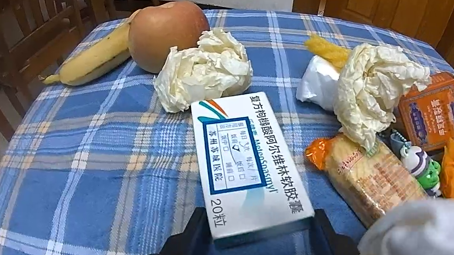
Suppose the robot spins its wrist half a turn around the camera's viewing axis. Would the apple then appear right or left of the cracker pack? Right.
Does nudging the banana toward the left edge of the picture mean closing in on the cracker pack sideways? No.
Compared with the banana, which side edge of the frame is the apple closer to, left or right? Right.
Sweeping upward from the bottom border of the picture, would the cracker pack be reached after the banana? No.
